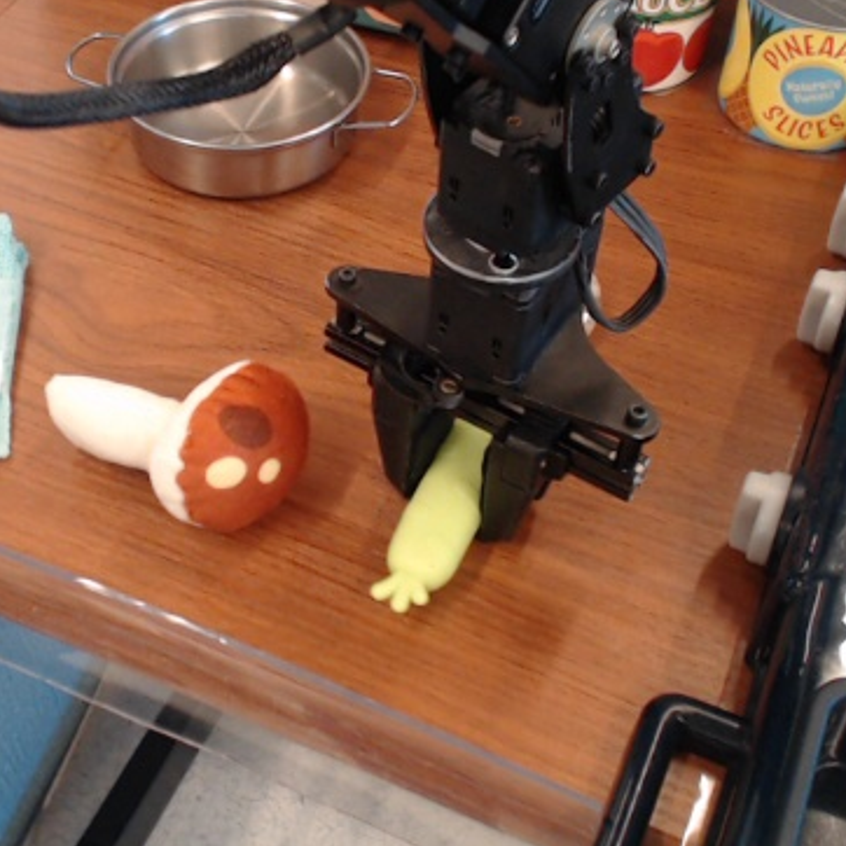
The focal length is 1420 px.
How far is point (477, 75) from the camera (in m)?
0.310
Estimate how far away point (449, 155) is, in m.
0.341
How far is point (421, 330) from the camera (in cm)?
39.5
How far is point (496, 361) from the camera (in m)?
0.375
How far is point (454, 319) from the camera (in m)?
0.375
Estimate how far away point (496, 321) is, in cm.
36.6
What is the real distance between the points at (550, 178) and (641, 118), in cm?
2.7
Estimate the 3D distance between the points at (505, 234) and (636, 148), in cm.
3.8
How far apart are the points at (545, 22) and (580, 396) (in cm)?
12.8
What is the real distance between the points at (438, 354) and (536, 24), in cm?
12.9
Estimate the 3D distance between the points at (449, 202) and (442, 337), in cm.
4.6
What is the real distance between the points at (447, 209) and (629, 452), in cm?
8.5
